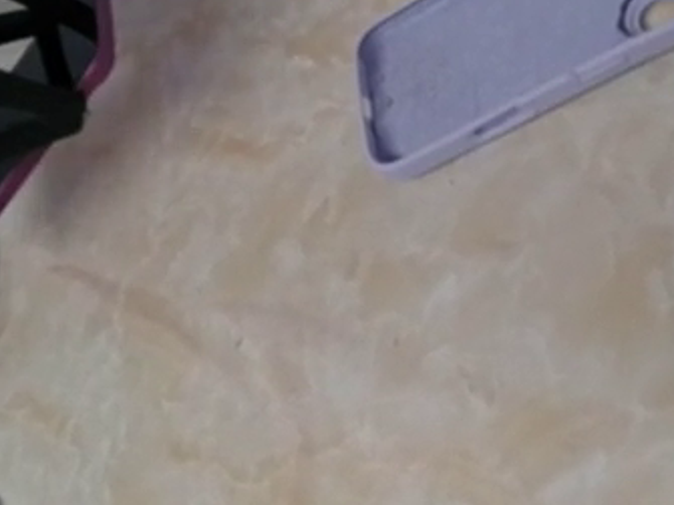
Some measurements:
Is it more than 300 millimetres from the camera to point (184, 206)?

Yes

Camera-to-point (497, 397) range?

About 314 millimetres

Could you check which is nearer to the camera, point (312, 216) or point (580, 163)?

Point (580, 163)

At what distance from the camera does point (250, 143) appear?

About 437 millimetres

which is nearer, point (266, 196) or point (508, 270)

Point (508, 270)

